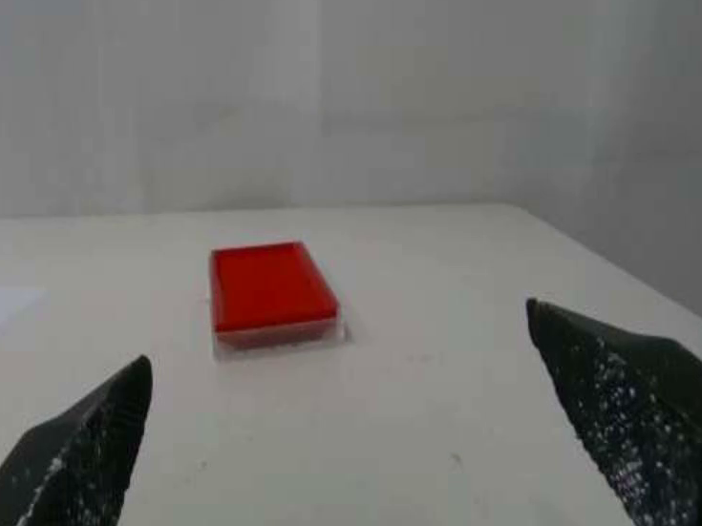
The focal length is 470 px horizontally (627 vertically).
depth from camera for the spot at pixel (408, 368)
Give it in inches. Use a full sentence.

The distance between the lens and the spot at pixel (408, 368) is 12.4 inches.

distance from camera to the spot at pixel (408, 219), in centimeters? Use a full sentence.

In camera coordinates, the spot at pixel (408, 219) has a depth of 59.6 centimeters.

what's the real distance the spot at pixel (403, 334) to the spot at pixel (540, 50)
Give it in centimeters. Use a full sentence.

The 3D distance between the spot at pixel (403, 334) and the spot at pixel (540, 50) comes to 39.0 centimeters.

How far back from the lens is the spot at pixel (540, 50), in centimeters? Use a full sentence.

In camera coordinates, the spot at pixel (540, 50) has a depth of 59.4 centimeters.

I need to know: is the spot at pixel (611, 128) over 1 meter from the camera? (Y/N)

N.

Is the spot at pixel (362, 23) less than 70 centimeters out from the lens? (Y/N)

Y.

